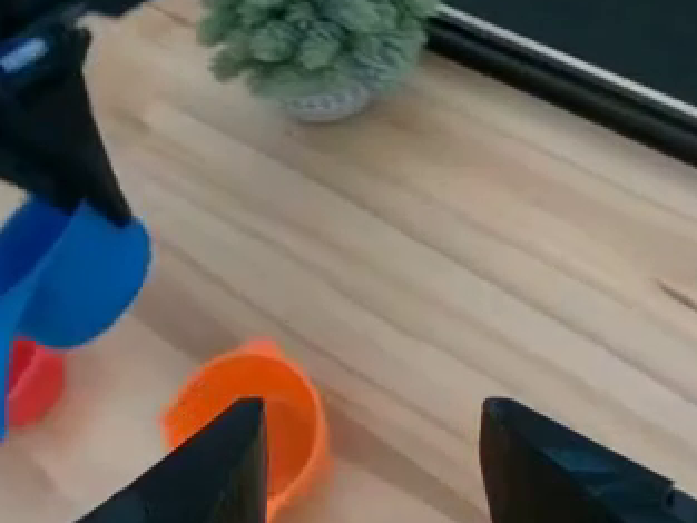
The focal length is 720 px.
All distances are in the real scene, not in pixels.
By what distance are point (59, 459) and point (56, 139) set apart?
0.245 metres

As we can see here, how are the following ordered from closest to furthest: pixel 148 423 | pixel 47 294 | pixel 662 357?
pixel 47 294 → pixel 662 357 → pixel 148 423

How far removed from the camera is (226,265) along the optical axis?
481mm

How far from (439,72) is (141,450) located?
0.330 meters

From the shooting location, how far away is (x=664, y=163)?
46.2cm

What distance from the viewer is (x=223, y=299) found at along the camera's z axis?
0.469m

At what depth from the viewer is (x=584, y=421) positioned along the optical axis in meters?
0.398

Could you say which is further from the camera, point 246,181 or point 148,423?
point 246,181

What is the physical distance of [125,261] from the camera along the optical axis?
12.58 inches

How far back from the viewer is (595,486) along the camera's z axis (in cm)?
7.5

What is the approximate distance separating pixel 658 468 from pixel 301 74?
0.296m

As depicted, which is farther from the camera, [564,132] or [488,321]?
[564,132]

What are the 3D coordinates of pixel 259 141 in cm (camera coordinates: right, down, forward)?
(-6.5, -8.7, 52.5)

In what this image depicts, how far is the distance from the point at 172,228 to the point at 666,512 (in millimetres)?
462

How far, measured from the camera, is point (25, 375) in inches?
16.80

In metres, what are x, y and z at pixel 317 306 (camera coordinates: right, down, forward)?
(-0.020, 0.029, 0.456)

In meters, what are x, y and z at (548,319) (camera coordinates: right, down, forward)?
(0.117, 0.035, 0.428)

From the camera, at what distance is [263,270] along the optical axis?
1.556 ft

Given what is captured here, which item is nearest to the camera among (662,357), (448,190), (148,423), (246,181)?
(662,357)

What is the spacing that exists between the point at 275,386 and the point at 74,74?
0.200m

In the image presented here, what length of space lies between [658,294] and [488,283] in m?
0.096

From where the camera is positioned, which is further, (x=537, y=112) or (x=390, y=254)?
(x=537, y=112)

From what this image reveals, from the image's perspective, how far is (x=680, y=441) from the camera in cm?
38.5
